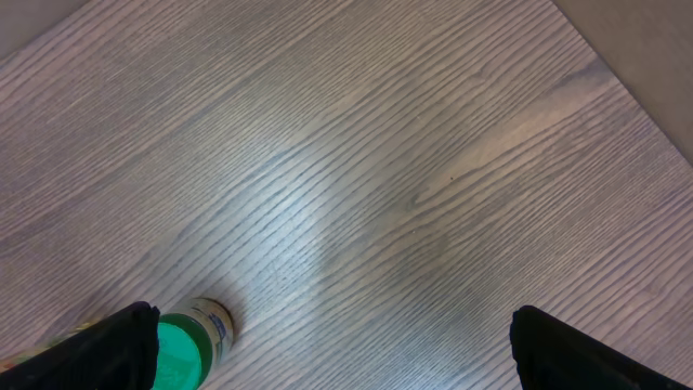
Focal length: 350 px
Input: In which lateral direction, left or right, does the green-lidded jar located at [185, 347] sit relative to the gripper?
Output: left
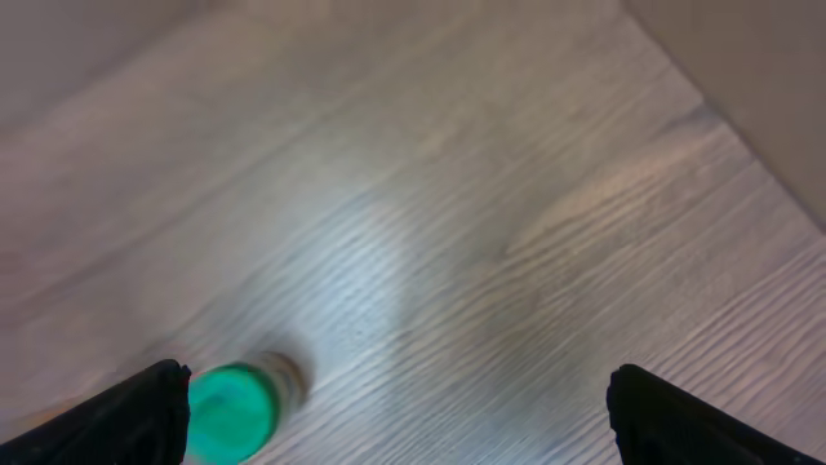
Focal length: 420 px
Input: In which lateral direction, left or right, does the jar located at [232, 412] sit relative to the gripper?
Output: left
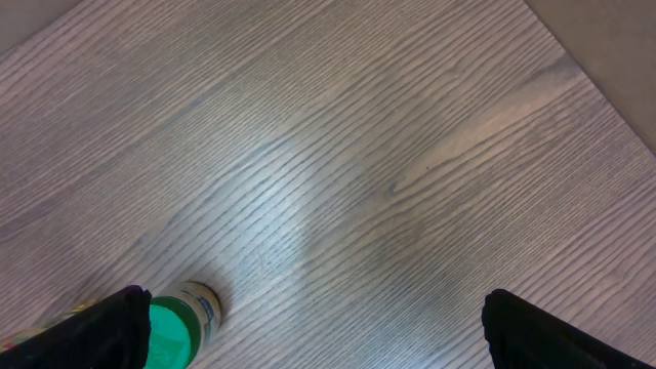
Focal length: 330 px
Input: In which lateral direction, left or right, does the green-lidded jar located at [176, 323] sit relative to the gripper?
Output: left
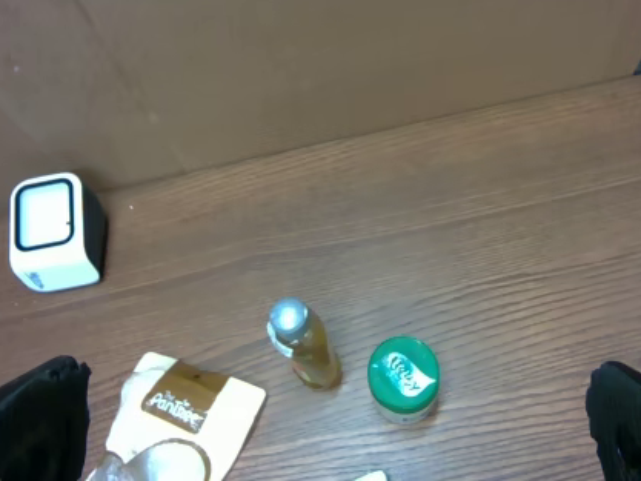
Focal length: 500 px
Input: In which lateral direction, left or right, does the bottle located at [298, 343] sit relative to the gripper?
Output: left
